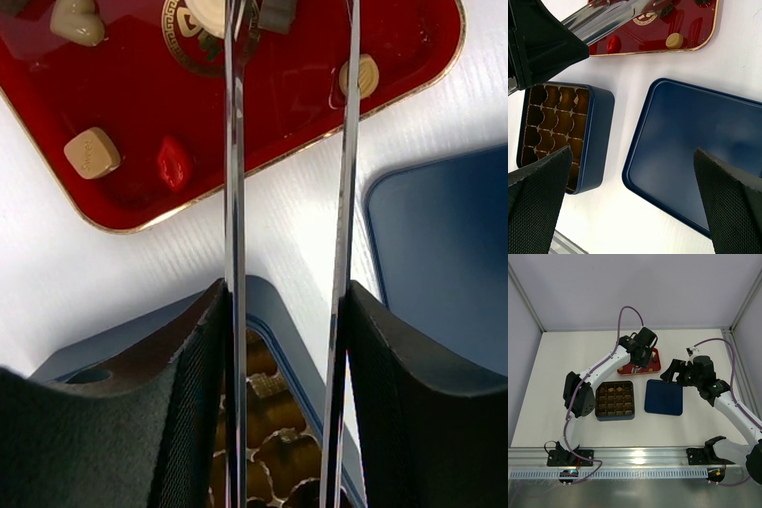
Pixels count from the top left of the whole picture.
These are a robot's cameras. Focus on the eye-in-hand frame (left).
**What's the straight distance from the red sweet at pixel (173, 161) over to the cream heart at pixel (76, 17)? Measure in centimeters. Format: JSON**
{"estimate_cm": 8.9}

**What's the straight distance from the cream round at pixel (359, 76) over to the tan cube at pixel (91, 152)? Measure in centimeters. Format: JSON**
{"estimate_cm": 16.0}

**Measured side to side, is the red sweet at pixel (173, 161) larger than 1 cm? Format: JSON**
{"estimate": true}

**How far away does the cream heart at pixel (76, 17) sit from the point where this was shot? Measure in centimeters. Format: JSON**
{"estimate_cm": 23.7}

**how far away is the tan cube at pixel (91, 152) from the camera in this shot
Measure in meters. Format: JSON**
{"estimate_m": 0.259}

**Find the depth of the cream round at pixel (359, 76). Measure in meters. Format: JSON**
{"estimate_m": 0.243}

